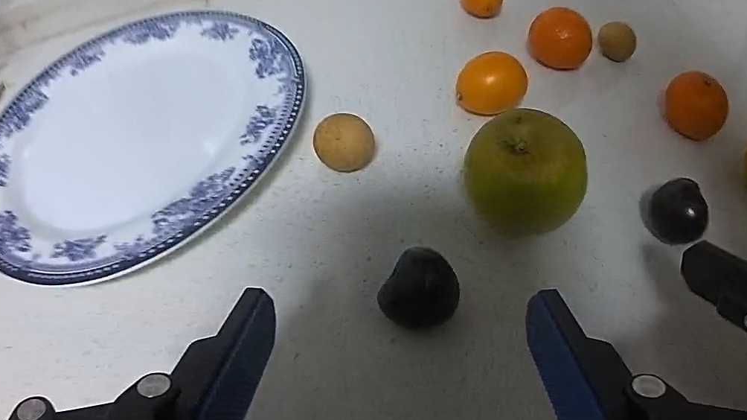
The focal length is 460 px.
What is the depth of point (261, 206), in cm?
19.5
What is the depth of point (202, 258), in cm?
17.6
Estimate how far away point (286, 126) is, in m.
0.210
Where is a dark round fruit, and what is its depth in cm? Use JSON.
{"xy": [420, 296], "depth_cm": 14.6}
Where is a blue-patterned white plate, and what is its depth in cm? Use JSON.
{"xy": [151, 127], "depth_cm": 22.5}
